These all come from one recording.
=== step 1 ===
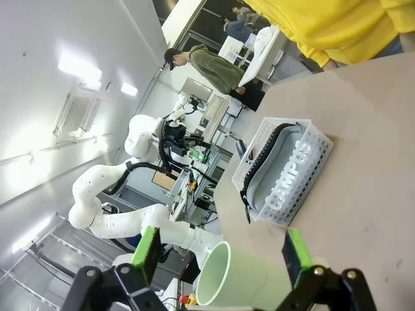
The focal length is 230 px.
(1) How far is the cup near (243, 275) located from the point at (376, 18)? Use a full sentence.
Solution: From the cup near (243, 275) to the point at (376, 18) it is 56 cm.
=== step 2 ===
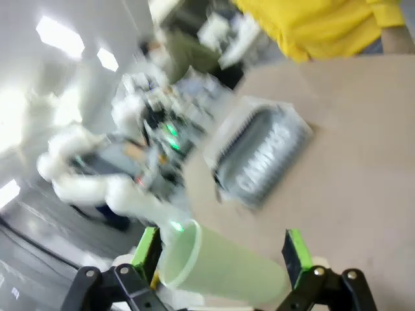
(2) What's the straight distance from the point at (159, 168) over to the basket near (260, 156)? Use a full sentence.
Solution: The 3D distance between the point at (159, 168) and the basket near (260, 156) comes to 202 cm.
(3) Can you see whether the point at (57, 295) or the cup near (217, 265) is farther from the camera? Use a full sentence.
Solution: Seen from the camera, of the point at (57, 295) and the cup near (217, 265) the further one is the point at (57, 295).
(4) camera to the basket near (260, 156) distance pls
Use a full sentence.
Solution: Relative to the camera, the basket near (260, 156) sits at a depth of 44 cm.
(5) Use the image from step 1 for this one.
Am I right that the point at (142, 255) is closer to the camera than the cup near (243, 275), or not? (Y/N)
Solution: Y
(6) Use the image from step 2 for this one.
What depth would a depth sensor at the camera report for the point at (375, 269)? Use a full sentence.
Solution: The point at (375, 269) has a depth from the camera of 19 cm.
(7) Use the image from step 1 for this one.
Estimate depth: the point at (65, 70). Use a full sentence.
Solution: From the lens, the point at (65, 70) is about 205 cm away.
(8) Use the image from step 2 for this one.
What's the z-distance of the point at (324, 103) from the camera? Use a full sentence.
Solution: From where the picture was taken, the point at (324, 103) is about 43 cm away.
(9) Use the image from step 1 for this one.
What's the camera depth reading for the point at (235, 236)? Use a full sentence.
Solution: The point at (235, 236) is at a depth of 65 cm.
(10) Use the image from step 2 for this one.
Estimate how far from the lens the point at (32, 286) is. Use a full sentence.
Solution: The camera is separated from the point at (32, 286) by 196 cm.
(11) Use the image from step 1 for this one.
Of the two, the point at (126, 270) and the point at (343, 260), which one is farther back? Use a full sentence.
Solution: From the camera's viewpoint, the farther of the point at (126, 270) and the point at (343, 260) is the point at (343, 260).
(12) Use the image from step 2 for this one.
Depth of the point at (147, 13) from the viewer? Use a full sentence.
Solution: The distance between the lens and the point at (147, 13) is 386 cm.
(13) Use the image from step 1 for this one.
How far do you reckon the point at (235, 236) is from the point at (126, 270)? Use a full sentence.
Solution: Measured in 3D, the distance from the point at (235, 236) to the point at (126, 270) is 60 cm.
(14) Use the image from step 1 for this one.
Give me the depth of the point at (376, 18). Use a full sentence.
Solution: The point at (376, 18) lies at roughly 35 cm from the camera.
